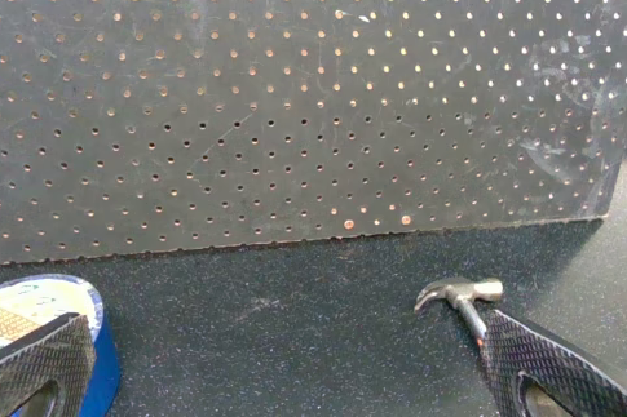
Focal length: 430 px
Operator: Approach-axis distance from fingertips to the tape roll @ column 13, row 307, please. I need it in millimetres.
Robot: Roughly 104mm ahead of the tips.
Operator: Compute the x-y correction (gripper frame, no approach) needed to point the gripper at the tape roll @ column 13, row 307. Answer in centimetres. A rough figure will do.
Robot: The gripper should go 16cm to the left and 10cm down.
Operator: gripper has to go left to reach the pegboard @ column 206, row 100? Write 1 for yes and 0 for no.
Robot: 1
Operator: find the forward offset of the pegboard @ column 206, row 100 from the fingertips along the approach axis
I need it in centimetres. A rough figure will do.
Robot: 23cm more.
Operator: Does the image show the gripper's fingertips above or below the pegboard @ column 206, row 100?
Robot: In the image, the gripper's fingertips are below the pegboard @ column 206, row 100.
